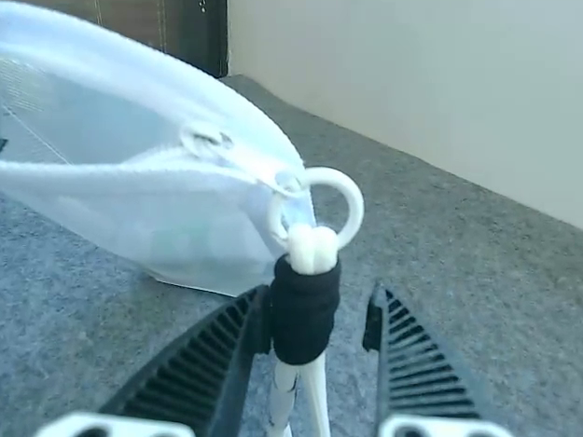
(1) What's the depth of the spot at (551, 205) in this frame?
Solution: About 399 millimetres.
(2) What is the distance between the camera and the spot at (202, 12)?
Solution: 665 millimetres, roughly.
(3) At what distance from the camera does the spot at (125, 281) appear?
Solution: It's 292 millimetres away.
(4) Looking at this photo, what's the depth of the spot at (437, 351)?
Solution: The camera is 95 millimetres from the spot at (437, 351).
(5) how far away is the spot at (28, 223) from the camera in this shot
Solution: 337 millimetres.
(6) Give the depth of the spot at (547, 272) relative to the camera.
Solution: 332 millimetres.
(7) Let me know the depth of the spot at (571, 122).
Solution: Maybe 363 millimetres.
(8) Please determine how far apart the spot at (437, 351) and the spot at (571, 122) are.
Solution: It comes to 360 millimetres.
